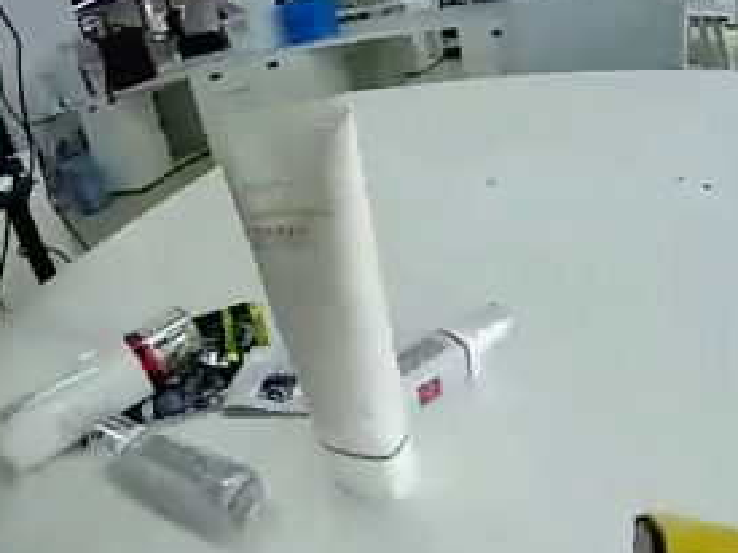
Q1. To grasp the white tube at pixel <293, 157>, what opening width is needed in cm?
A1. 4.5 centimeters

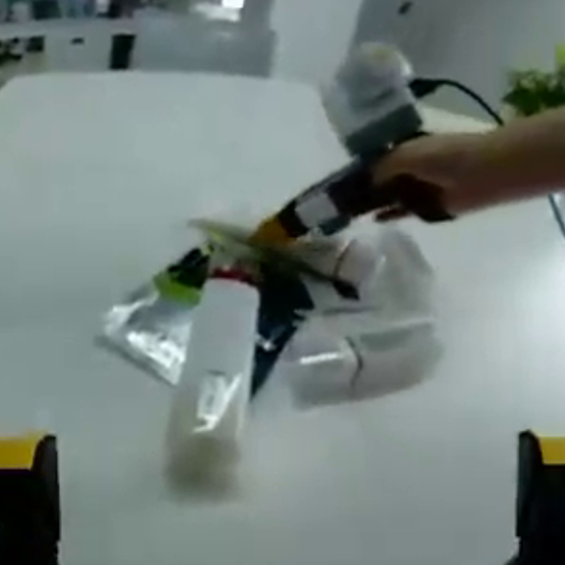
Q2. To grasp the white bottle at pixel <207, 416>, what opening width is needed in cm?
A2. 3.8 centimeters

